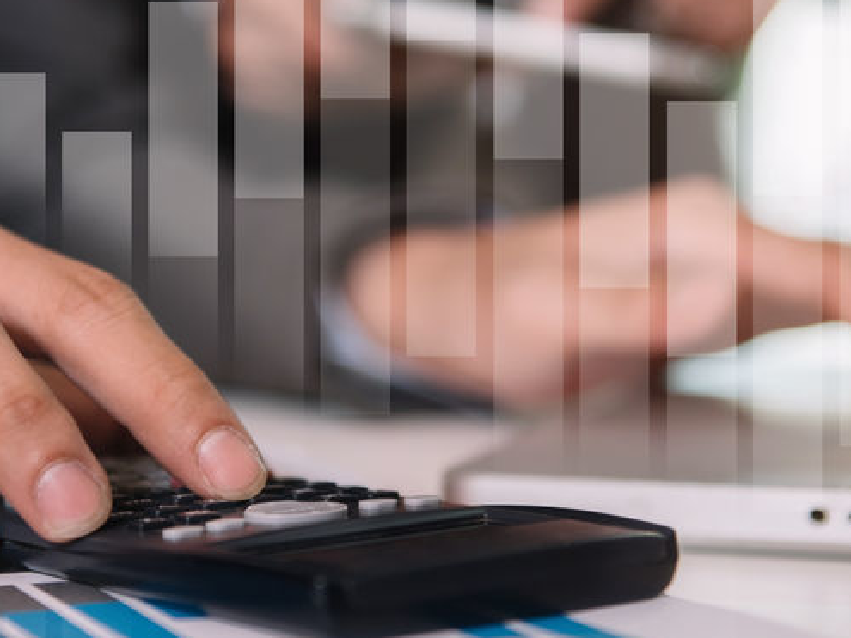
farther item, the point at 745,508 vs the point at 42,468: the point at 745,508
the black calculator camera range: 42 cm
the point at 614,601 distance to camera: 44 cm
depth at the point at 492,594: 42 cm
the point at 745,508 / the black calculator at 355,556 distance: 19 cm
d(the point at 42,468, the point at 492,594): 10 cm
